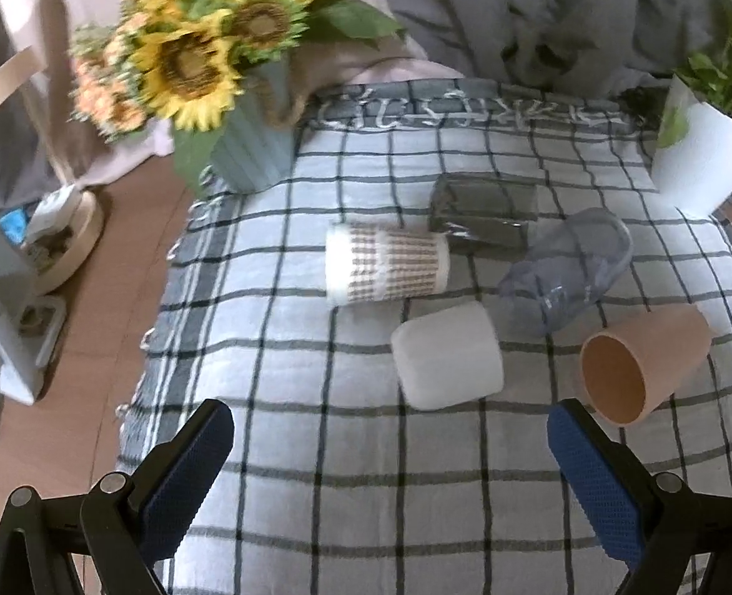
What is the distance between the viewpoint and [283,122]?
37.7 centimetres

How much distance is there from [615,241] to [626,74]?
38.5 cm

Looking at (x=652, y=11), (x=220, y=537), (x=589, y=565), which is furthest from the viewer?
(x=652, y=11)

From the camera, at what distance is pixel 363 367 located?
30.5cm

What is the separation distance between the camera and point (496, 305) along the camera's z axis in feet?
1.05

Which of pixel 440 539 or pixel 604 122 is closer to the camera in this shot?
pixel 440 539

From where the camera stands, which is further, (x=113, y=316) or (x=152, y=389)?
(x=113, y=316)

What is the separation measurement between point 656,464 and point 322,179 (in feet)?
1.48

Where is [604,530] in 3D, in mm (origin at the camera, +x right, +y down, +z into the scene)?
(54, 54, 63)

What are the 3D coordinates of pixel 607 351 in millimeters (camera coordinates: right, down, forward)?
(188, 43, 256)

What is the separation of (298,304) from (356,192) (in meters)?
0.15

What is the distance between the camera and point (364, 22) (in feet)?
1.12

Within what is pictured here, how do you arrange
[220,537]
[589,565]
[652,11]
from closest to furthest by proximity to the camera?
[589,565], [220,537], [652,11]

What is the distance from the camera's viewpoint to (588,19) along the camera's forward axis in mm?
303

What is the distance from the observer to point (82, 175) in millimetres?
519

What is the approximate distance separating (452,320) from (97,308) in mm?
405

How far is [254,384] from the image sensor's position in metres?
0.31

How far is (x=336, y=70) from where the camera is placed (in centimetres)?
45.4

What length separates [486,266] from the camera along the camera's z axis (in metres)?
0.34

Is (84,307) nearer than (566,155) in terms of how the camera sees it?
Yes

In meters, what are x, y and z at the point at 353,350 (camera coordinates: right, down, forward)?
(-0.011, 0.043, 0.314)

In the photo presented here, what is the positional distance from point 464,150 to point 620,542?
1.498 feet

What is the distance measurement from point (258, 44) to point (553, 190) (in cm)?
34.3
